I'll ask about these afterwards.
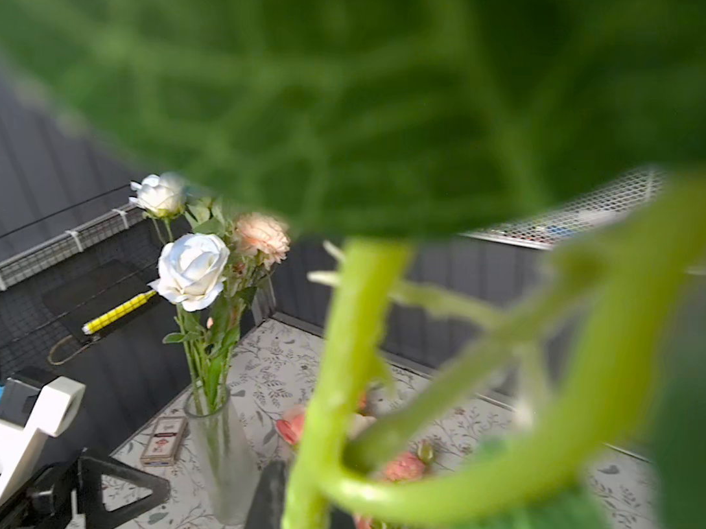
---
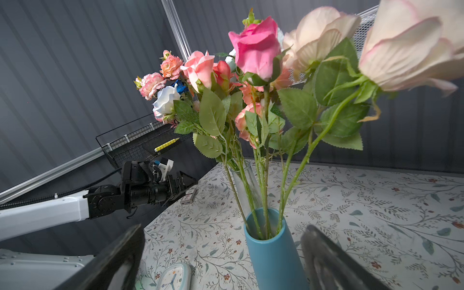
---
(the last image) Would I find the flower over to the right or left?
Right.
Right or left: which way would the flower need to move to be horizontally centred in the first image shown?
Right.
